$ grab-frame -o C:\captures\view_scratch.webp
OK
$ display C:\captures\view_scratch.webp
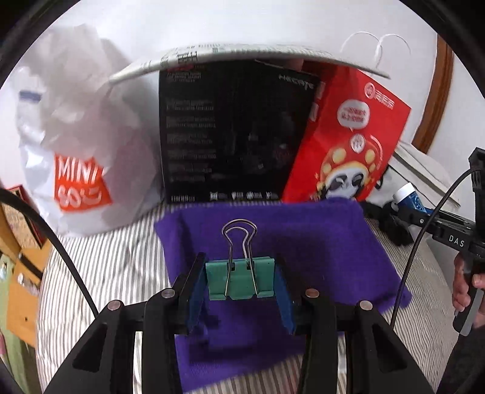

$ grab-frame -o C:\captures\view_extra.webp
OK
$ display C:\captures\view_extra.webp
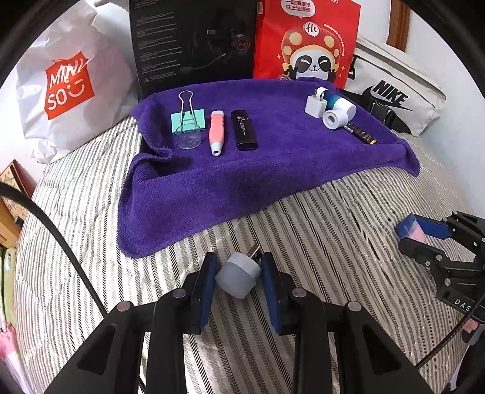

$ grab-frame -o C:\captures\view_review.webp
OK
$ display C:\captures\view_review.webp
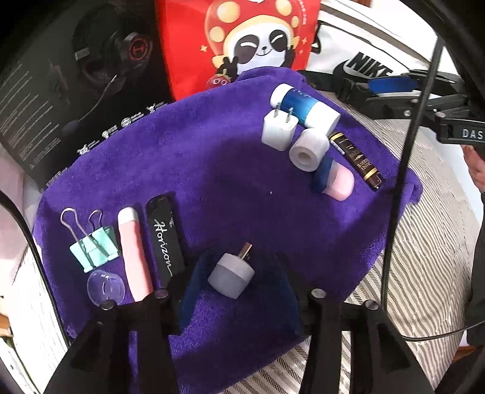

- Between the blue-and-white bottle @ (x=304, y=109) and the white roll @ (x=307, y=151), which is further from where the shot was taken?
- The blue-and-white bottle
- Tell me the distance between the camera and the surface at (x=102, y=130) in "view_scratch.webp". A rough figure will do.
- 13 centimeters
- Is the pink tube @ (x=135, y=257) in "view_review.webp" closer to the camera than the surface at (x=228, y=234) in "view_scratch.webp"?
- Yes
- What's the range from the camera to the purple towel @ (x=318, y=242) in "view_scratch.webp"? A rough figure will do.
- 28 centimeters
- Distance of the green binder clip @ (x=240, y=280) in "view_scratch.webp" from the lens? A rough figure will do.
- 11 centimeters
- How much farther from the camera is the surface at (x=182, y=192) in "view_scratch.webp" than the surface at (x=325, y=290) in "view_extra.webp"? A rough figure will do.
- 18 centimeters
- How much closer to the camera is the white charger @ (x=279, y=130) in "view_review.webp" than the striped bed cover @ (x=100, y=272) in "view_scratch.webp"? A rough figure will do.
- 5 centimeters
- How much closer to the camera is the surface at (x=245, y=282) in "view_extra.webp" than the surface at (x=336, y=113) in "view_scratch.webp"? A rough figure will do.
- 12 centimeters
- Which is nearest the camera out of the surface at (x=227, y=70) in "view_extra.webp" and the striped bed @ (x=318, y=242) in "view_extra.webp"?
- The striped bed @ (x=318, y=242) in "view_extra.webp"
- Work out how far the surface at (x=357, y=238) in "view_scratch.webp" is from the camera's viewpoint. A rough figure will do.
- 29 centimeters
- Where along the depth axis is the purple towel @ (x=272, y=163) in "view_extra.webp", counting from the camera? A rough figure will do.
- 13 centimeters
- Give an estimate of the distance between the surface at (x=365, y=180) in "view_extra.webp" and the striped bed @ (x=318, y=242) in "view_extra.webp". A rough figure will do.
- 11 centimeters
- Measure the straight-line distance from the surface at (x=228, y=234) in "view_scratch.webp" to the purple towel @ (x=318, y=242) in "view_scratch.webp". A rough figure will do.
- 15 centimeters
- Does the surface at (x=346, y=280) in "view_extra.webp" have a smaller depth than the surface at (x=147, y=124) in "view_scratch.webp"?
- Yes
